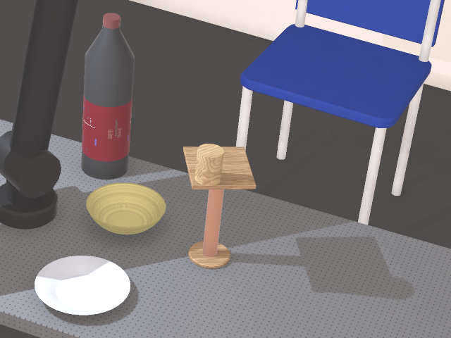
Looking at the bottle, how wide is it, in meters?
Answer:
About 0.09 meters.
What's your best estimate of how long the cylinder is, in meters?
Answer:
It's 0.07 meters long.
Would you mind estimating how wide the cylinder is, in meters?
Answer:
0.04 meters, roughly.
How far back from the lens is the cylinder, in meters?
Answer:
I'd estimate 1.87 meters.
